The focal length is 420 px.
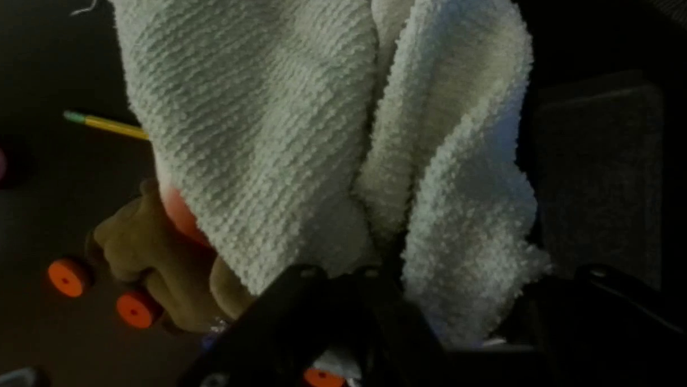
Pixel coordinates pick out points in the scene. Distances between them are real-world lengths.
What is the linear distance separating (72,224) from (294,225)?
0.314m

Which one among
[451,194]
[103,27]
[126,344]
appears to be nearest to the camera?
[451,194]

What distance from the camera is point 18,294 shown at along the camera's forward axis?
1.452 feet

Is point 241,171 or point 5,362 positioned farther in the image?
point 5,362

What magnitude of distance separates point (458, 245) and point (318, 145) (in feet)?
0.176

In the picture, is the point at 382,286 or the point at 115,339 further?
the point at 115,339

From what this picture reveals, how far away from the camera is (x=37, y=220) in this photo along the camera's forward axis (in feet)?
1.219

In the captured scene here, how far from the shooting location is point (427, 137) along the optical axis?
134 millimetres

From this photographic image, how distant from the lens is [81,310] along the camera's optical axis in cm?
42.2

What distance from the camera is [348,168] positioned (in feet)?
0.449

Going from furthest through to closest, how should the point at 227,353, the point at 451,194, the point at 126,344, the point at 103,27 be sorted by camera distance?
the point at 126,344
the point at 103,27
the point at 451,194
the point at 227,353

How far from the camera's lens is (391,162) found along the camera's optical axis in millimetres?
132

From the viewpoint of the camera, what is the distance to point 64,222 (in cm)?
36.3

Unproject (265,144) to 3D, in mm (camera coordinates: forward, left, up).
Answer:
(141, 26, 17)

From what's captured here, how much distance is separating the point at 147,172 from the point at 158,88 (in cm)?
18.8

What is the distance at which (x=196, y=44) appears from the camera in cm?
14.4

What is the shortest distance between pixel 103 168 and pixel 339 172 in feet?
0.845

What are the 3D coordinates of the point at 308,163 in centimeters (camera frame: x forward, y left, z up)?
(13.3, 1.1, 1.0)

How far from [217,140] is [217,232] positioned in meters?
0.031

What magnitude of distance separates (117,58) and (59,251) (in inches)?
8.49

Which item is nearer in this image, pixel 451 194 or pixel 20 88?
pixel 451 194

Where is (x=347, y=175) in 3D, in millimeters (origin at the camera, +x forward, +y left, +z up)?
(137, -1, 6)

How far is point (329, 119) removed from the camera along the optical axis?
0.441 ft
